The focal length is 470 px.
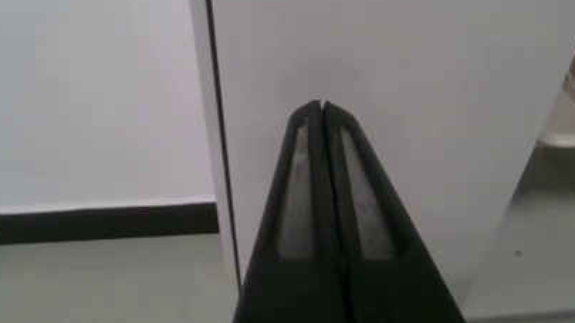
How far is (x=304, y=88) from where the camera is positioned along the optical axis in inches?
11.21

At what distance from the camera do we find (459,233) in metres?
0.41

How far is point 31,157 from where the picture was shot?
0.63 m

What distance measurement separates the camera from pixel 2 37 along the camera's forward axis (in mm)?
519

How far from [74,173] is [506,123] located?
1.851 ft

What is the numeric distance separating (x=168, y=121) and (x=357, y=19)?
406 mm

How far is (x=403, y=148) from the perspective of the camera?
12.96 inches

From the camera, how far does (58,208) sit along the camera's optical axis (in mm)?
697

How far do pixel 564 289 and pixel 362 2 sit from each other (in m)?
0.47

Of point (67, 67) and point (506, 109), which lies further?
point (67, 67)

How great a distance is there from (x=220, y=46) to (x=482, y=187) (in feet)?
0.77

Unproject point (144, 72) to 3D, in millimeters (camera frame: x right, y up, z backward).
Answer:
(-175, 108, -562)

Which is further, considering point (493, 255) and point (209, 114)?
point (493, 255)

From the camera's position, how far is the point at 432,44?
27.6 cm

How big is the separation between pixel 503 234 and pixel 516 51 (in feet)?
1.22

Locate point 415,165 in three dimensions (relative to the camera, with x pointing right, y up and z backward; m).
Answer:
(0.093, -0.002, -0.343)

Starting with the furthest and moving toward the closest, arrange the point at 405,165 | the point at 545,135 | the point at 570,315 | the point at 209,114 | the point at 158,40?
the point at 570,315 > the point at 158,40 > the point at 545,135 > the point at 405,165 > the point at 209,114

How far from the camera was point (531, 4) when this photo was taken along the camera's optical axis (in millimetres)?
266

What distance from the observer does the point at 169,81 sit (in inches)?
22.56

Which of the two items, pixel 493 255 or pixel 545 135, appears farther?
pixel 493 255

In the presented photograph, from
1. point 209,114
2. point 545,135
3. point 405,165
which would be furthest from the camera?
point 545,135

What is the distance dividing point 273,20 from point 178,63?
0.33 m

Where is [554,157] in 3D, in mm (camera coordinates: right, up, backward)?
(383, 6, -674)
